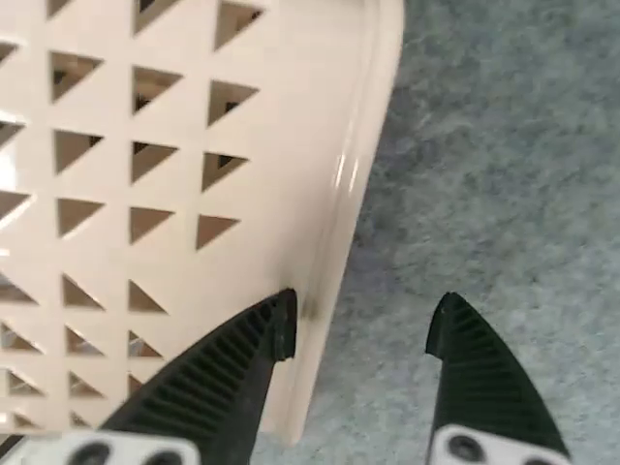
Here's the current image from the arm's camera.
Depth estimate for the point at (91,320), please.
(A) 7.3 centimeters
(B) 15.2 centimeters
B
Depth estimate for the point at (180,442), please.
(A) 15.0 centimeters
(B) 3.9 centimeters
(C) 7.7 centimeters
C
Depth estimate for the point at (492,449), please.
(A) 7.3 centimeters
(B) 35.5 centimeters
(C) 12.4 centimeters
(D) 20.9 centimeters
A
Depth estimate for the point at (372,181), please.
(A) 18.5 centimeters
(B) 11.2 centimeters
A
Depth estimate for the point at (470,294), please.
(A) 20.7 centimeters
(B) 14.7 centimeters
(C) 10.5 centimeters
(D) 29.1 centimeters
A
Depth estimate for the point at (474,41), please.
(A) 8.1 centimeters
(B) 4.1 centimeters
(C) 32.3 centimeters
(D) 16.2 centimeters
D
